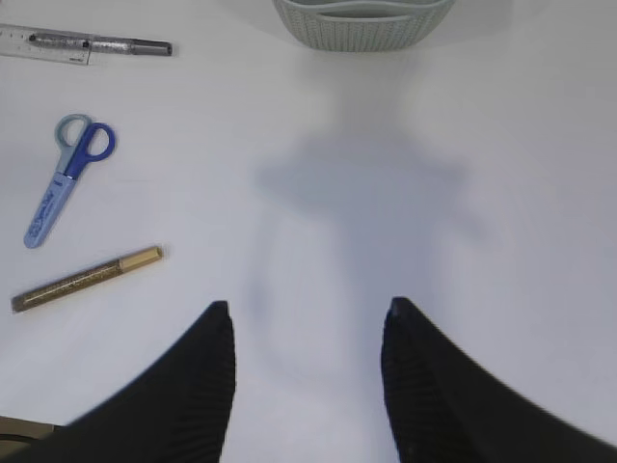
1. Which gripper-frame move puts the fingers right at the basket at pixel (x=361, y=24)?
4.7 cm right, then 5.5 cm up, then 27.8 cm forward.
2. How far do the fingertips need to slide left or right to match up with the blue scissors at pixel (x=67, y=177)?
20.2 cm left.
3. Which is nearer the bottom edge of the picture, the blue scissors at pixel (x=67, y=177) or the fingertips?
The fingertips.
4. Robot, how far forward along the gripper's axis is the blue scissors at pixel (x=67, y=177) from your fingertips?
Around 29.6 cm.
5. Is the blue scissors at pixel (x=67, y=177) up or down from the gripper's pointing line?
Down.
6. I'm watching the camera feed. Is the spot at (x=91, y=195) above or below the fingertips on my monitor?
Above.
